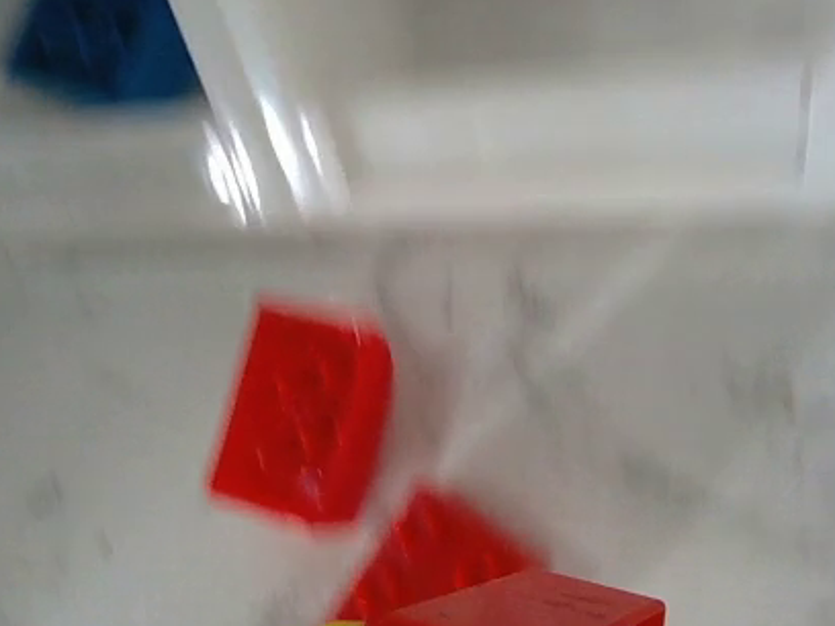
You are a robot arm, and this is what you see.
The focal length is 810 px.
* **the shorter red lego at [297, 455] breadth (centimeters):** 3.5
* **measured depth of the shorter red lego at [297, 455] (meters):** 0.181
